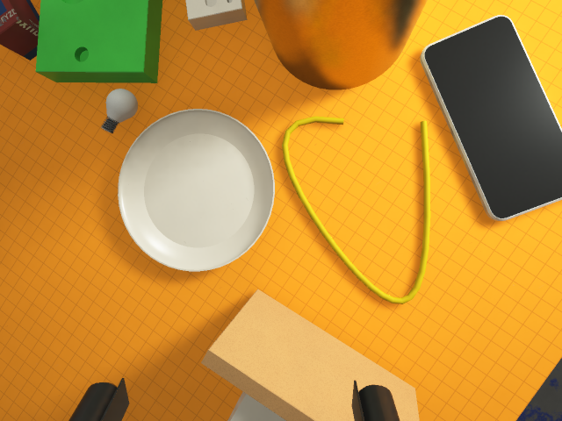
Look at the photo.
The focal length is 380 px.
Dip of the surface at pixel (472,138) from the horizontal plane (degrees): 0
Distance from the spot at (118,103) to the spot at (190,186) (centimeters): 9.2
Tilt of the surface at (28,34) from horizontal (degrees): 90
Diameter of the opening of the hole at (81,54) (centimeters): 1.3
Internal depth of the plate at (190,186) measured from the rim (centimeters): 1.0
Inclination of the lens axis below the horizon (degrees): 82
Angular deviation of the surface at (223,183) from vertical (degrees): 90
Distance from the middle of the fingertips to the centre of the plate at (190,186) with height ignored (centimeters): 12.1
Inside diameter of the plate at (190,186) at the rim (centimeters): 13.9
